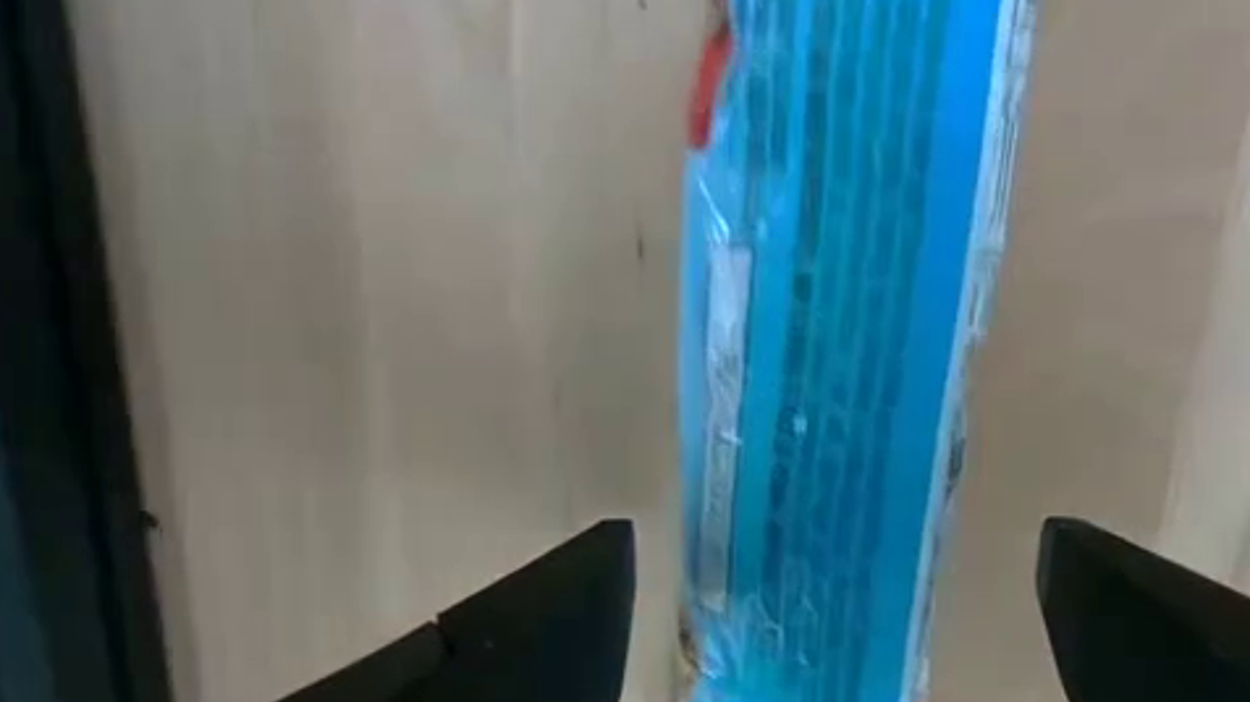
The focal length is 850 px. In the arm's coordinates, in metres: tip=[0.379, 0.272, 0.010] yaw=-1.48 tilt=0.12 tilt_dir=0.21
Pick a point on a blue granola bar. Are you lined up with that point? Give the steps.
Blue granola bar: pixel (832, 339)
Spot straight below the gripper: (832, 571)
Error right in the image ≈ -0.001 m
Error up in the image ≈ 0.032 m
Image right, in the arm's axes = (cos(yaw), sin(yaw)) = (cos(-1.48), sin(-1.48)) = (0.091, -0.996)
Image up, in the arm's axes = (-sin(yaw), cos(yaw)) = (0.996, 0.091)
Move = error right × image right + error up × image up = -0.001 × (0.091, -0.996) + 0.032 × (0.996, 0.091) = (0.032, 0.004) m
New position = tip + move = (0.379, 0.272) + (0.032, 0.004) = (0.411, 0.276) m
Distance to move = √(0.032² + 0.004²) = 0.032 m
Lined up (within 0.02 m)? 0.032 ≥ 0.02, so no
